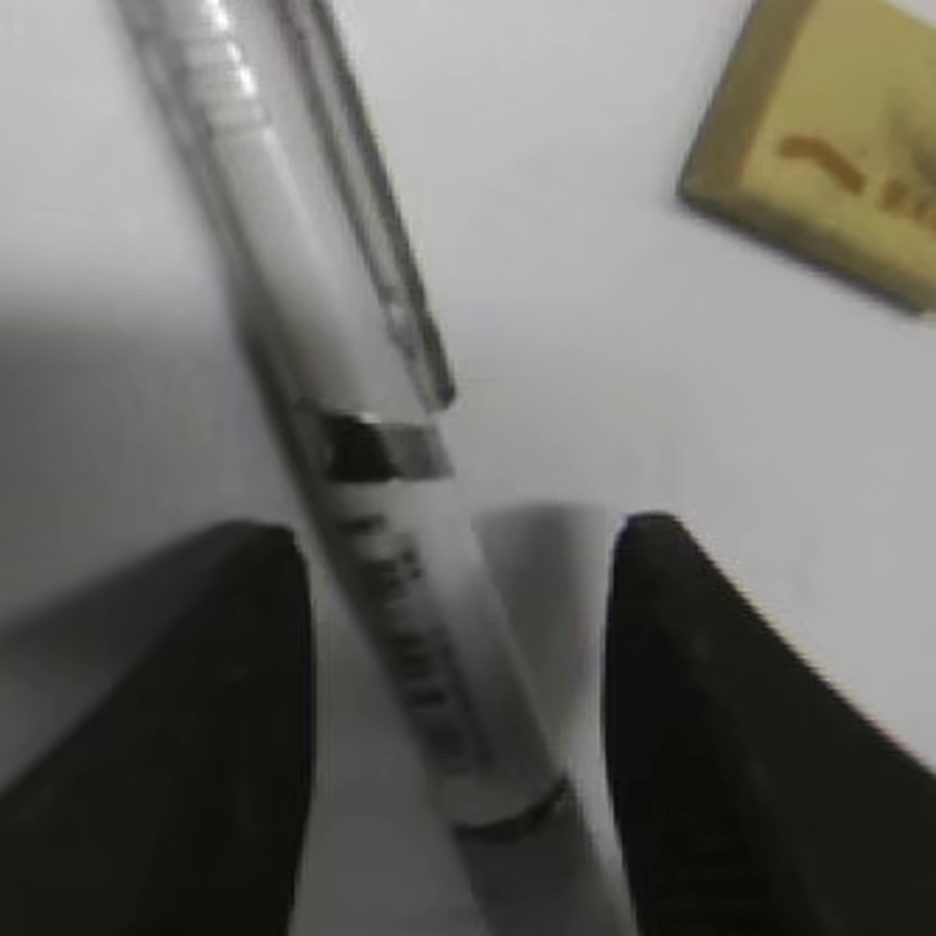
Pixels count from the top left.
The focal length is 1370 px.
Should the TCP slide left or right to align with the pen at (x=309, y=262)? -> The pen at (x=309, y=262)? left.
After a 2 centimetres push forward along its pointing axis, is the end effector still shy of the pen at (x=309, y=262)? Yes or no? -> No.
